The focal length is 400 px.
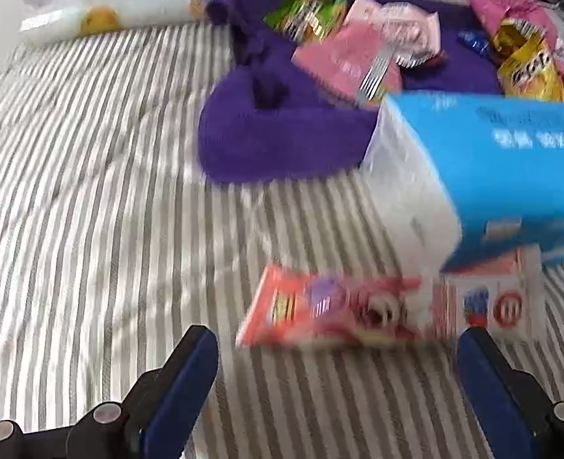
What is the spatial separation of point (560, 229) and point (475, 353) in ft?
0.304

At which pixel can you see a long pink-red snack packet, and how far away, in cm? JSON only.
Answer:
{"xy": [391, 306], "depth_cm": 14.5}

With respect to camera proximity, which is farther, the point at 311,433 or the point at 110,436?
the point at 311,433

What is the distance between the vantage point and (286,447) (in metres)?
0.132

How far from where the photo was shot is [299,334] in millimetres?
152

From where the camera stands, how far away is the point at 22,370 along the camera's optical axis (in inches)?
5.64

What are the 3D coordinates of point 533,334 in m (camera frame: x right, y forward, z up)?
(0.100, 0.135, -0.043)

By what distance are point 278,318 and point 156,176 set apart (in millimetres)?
113

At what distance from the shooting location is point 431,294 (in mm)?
145

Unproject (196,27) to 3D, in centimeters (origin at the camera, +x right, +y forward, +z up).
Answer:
(-8.6, 33.8, 18.8)

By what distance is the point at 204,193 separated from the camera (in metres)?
0.210

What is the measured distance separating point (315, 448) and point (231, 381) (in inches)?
1.62

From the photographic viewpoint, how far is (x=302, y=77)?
27.3 centimetres

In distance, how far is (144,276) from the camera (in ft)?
0.585

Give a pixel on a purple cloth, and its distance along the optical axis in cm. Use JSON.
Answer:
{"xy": [273, 140], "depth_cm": 19.6}

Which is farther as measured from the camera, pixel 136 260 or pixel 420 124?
pixel 136 260

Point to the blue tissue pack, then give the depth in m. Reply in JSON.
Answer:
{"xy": [515, 180], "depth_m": 0.141}

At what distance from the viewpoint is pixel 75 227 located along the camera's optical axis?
0.633 feet

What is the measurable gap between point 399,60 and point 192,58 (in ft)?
0.537

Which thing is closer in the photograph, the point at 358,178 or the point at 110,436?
the point at 110,436
